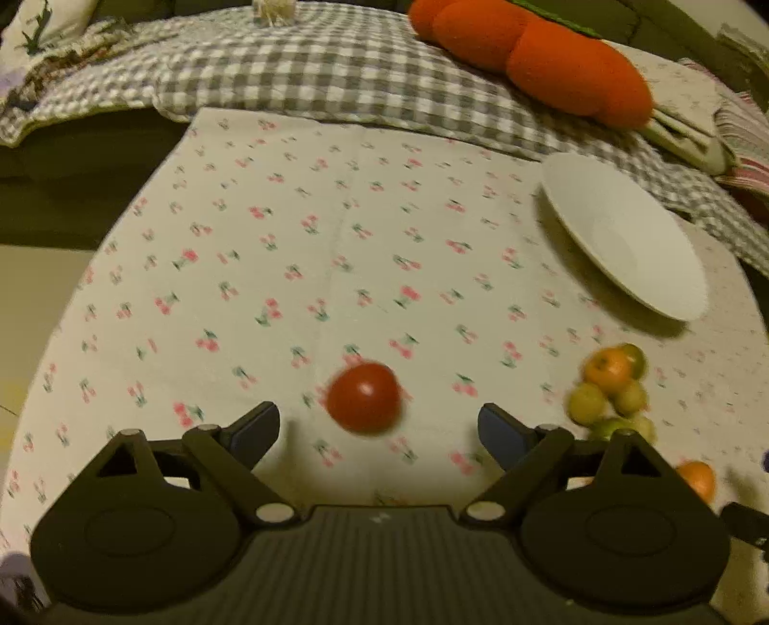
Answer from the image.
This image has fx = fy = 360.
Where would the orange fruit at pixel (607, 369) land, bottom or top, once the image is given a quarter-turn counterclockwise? Top.
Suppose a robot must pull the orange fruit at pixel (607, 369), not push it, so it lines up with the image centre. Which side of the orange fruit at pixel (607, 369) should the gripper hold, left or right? Left.
